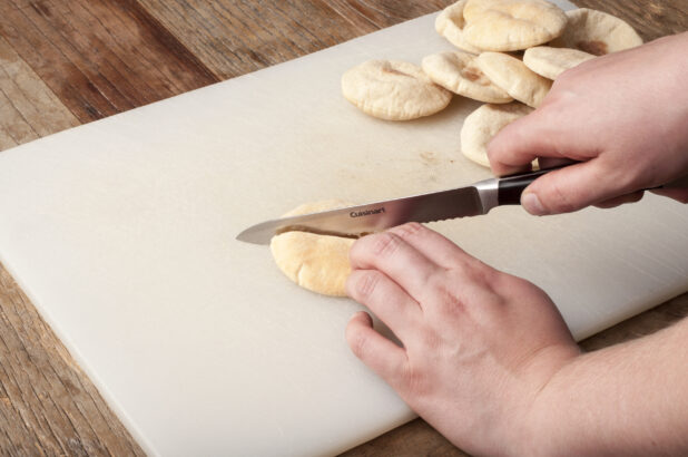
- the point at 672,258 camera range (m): 0.755
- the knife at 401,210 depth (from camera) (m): 0.727
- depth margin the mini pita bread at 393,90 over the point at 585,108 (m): 0.127
